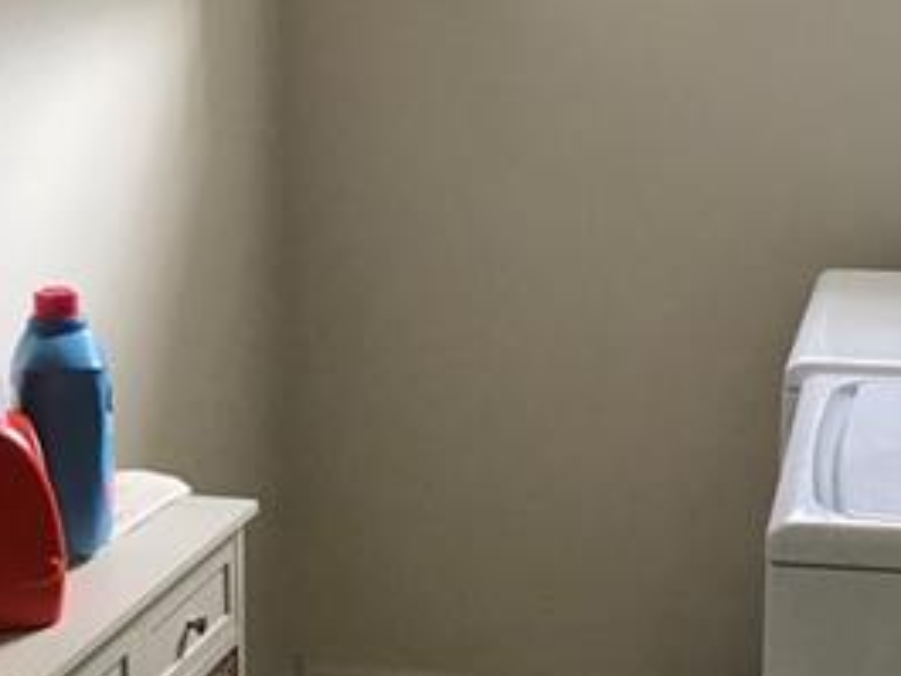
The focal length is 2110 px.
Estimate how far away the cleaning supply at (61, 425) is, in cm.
253.4
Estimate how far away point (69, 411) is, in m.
2.491
